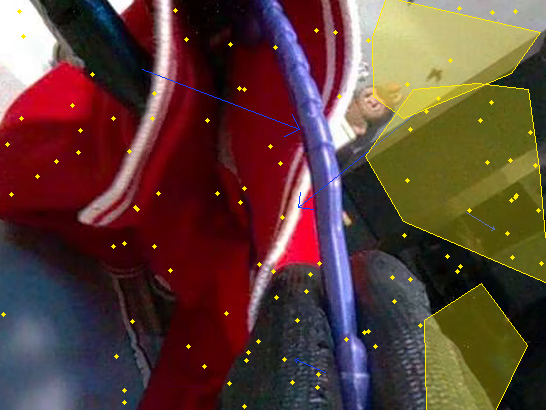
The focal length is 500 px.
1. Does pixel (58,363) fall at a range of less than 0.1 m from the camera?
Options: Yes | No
No
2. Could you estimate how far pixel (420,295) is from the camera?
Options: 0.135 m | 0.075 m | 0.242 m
0.075 m
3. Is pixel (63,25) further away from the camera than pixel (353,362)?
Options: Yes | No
Yes
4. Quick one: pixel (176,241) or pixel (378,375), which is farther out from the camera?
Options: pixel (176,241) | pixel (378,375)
pixel (176,241)
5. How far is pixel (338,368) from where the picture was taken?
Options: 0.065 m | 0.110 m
0.065 m
